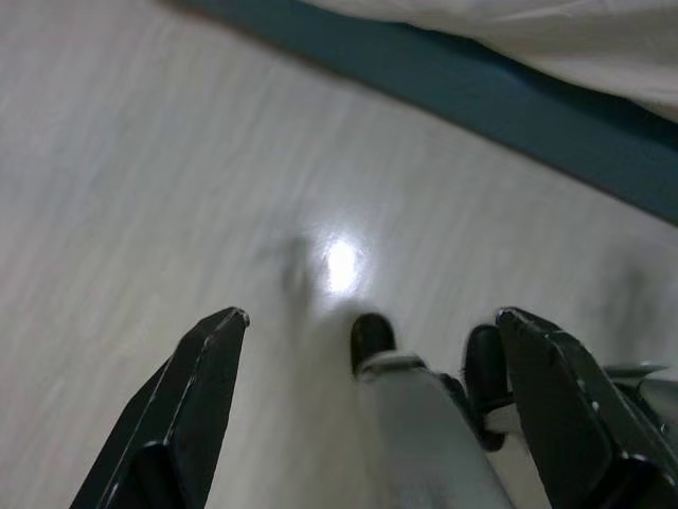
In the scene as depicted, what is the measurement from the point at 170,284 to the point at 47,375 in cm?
21.3

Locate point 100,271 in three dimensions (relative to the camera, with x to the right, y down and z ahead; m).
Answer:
(-0.349, 0.028, 0.620)

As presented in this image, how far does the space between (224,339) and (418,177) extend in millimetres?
589

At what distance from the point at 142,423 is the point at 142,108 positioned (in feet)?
2.212

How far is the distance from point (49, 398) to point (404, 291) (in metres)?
0.526

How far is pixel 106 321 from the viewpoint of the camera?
2.015 ft

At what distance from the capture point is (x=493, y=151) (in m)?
0.658

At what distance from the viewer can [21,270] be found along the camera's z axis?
617mm

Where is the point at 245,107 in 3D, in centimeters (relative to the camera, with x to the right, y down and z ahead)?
(-14.4, -21.6, 64.3)

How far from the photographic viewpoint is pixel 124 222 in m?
0.627

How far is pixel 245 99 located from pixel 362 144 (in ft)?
0.618

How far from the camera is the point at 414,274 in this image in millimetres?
641

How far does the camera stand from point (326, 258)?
0.636 meters

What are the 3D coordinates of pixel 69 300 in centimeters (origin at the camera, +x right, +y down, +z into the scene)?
(-39.1, 6.9, 61.5)

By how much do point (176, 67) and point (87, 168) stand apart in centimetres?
19.9

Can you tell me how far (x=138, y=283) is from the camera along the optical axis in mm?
620

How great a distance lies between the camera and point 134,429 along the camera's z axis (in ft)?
0.223

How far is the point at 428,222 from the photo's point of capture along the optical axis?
646 mm
